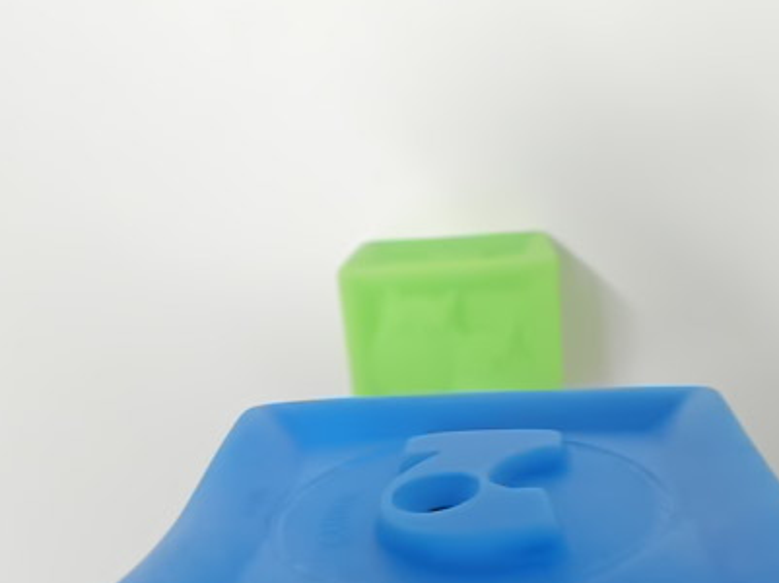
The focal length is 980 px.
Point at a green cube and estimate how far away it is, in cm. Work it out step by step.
Location: (443, 313)
Opposite edges: (343, 317), (559, 310)
Size in the image = sqrt((559 - 343)^2 + (317 - 310)^2) = 216 px
Real size ≈ 5.4 cm
Depth = focal length * real size / size in the image = 980 * 5.4 / 216 = 24.5 cm
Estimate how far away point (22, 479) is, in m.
0.309
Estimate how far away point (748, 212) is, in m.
0.289
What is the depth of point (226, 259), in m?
0.291
